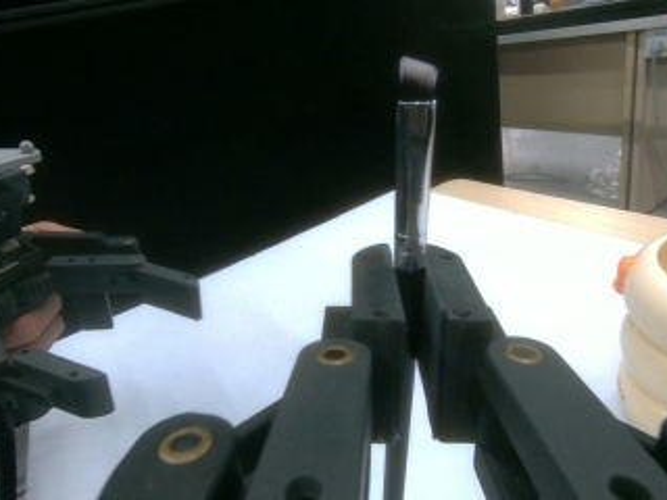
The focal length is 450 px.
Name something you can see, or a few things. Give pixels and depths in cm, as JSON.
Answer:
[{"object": "makeup brush", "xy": [415, 157], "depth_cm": 8.9}]

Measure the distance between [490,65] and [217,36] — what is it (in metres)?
0.759

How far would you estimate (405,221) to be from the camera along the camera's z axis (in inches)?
3.70

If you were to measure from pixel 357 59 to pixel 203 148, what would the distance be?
0.537 m

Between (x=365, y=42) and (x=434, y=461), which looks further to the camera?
(x=365, y=42)

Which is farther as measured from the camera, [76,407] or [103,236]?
[103,236]

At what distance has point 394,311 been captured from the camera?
3.13 inches

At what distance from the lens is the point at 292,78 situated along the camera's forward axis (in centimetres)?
125.4

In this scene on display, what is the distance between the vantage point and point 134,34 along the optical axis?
1043 mm

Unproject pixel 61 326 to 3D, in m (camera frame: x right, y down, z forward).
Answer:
(-0.155, 0.043, 0.267)

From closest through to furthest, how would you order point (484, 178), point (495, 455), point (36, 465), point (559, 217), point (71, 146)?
point (495, 455)
point (36, 465)
point (559, 217)
point (71, 146)
point (484, 178)

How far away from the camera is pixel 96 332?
47.6cm

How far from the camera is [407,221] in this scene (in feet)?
0.308

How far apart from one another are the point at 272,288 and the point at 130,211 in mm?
759

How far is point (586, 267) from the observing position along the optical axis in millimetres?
377

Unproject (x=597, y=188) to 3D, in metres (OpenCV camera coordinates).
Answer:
(1.130, -0.264, 1.868)

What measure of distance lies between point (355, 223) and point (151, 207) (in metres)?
0.725

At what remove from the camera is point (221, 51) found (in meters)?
1.147
